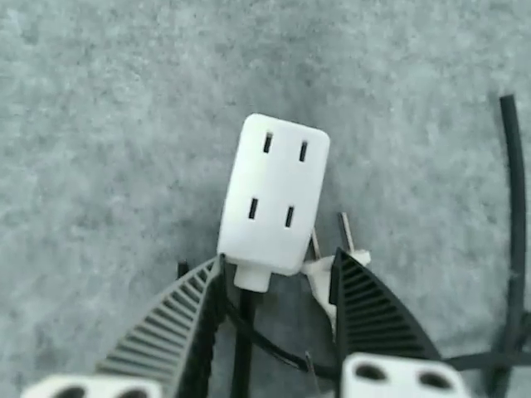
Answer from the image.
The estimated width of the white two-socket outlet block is 30 millimetres.
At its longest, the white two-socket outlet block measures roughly 59 millimetres.
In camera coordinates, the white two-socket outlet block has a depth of 123 millimetres.
